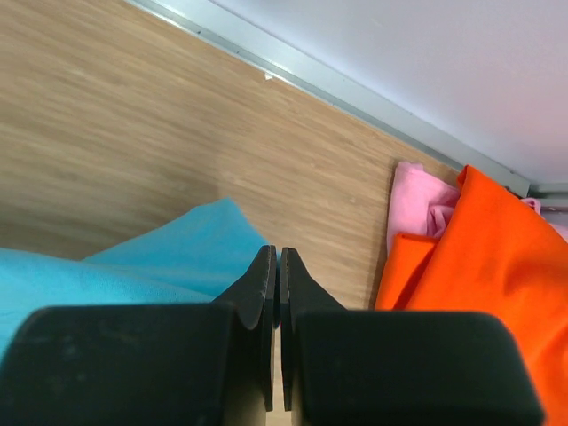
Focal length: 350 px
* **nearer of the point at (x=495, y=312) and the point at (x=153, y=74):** the point at (x=153, y=74)
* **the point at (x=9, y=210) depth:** 8 in
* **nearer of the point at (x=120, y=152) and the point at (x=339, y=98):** the point at (x=120, y=152)
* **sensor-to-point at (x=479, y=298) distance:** 11 in
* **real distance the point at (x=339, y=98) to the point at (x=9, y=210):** 10 in
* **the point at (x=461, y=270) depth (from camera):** 11 in
